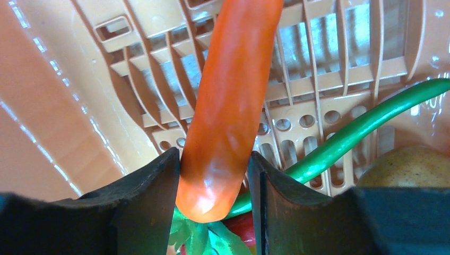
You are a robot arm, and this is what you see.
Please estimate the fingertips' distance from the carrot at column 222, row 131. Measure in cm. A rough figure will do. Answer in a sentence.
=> The separation between the fingertips and the carrot at column 222, row 131 measures 3 cm.
